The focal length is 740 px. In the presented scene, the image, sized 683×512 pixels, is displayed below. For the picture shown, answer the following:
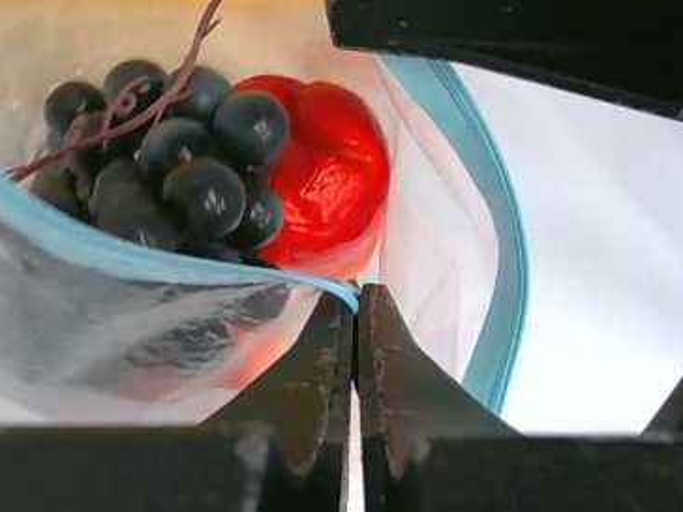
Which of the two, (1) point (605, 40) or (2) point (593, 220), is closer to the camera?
(1) point (605, 40)

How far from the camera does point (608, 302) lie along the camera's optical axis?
33.8 centimetres

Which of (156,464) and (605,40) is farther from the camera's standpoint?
(605,40)

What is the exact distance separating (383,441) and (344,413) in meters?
0.014

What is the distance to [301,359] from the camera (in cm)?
10.4

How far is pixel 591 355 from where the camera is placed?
0.332 m

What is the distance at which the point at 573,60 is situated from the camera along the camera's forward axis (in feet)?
0.401

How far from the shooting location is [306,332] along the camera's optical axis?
0.117m

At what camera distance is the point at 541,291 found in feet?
1.081

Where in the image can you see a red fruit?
(331, 162)

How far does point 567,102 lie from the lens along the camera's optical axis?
1.137 ft

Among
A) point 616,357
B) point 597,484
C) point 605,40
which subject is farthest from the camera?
point 616,357

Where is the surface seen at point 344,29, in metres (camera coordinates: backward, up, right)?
(-0.136, 0.043, 0.001)

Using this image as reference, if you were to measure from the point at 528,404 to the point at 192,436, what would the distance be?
0.996 feet

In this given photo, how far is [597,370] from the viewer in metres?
0.332

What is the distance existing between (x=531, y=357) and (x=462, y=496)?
0.994 ft

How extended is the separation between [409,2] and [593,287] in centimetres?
23.8

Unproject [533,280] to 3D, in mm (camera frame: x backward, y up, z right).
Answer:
(-329, -10, 86)
